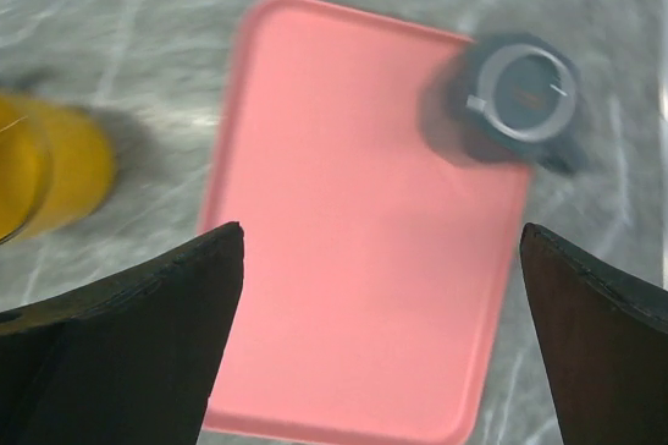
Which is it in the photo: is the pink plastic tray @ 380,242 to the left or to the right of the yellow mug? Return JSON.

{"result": "right"}

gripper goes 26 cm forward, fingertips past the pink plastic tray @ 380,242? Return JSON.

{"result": true}

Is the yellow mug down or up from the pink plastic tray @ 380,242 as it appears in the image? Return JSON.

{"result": "up"}

